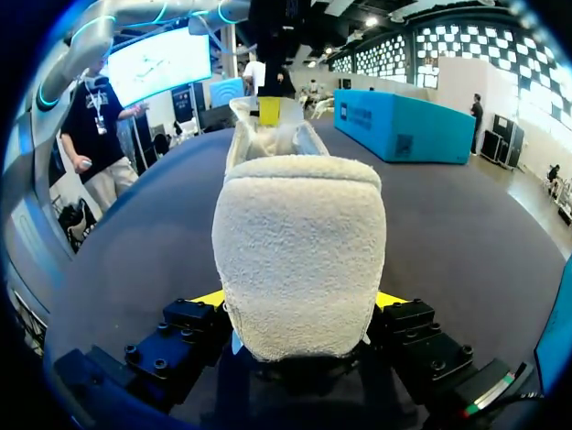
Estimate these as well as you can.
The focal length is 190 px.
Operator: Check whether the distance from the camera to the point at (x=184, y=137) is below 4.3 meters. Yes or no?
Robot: Yes.
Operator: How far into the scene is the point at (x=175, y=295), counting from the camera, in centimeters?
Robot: 14.6 centimeters.
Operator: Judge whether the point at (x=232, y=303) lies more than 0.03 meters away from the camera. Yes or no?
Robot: Yes.
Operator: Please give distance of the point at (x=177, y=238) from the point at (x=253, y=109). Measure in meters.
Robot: 0.175 meters.
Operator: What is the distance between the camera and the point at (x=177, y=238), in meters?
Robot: 0.212 meters.
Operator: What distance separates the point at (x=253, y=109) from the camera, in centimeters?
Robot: 18.3 centimeters.
